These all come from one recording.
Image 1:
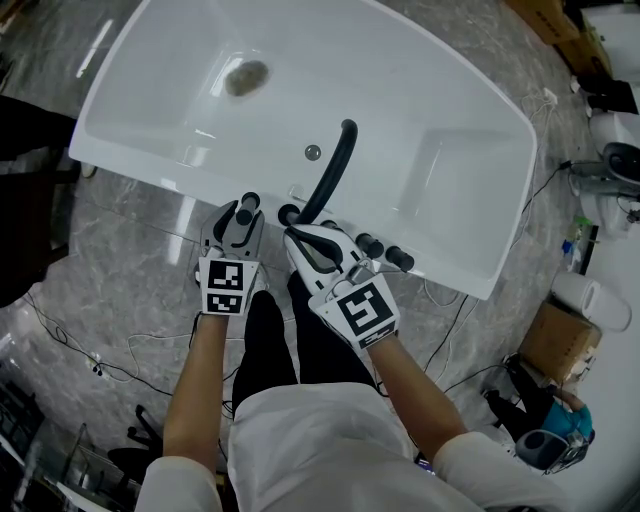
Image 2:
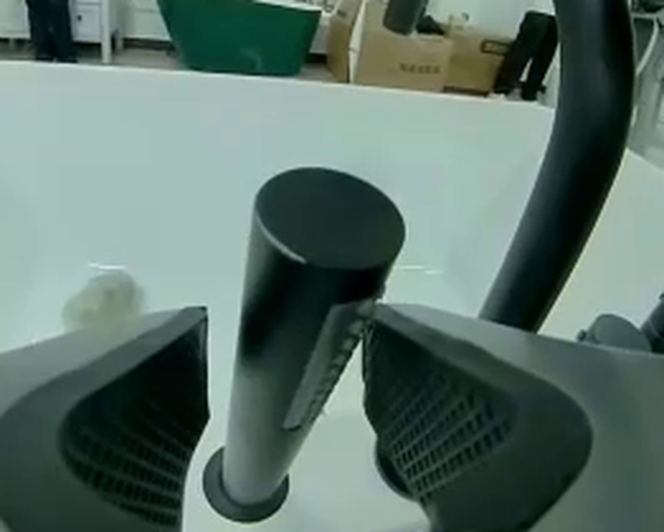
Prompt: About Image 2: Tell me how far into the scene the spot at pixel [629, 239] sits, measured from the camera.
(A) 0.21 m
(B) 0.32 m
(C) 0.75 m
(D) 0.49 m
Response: C

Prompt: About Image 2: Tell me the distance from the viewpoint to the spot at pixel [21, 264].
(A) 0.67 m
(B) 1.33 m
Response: A

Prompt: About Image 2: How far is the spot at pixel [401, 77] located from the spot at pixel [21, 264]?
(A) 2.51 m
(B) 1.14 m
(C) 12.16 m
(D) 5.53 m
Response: A

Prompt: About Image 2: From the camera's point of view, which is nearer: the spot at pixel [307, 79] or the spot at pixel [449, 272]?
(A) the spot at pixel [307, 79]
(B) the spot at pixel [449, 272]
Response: B

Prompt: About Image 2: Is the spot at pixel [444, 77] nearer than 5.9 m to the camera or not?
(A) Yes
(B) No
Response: A

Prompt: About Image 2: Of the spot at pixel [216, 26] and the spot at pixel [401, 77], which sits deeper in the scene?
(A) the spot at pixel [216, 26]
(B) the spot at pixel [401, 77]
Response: B

